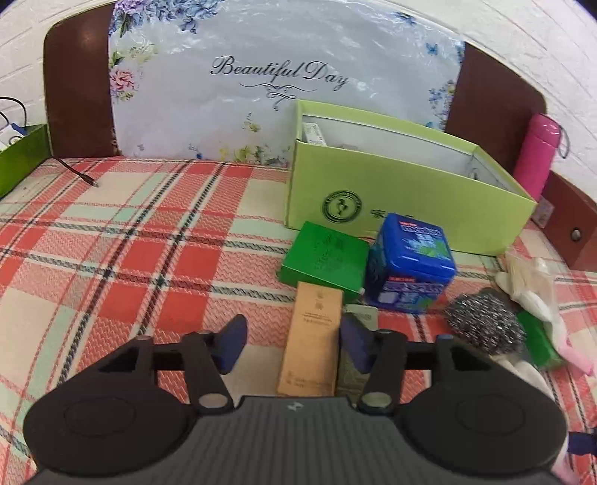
**Question:** Which is nearest the camera out of the point at x=230, y=38 and the point at x=398, y=363?
**Answer:** The point at x=398, y=363

**Question:** Let me know the depth of the point at x=138, y=73. Measure in millimetres. No need to be exact.
**Answer:** ~273 millimeters

**Question:** What's the extra depth of the point at x=212, y=80 beyond the point at x=334, y=353 (millimetres)? No need to be exact.
**Answer:** ~146 millimeters

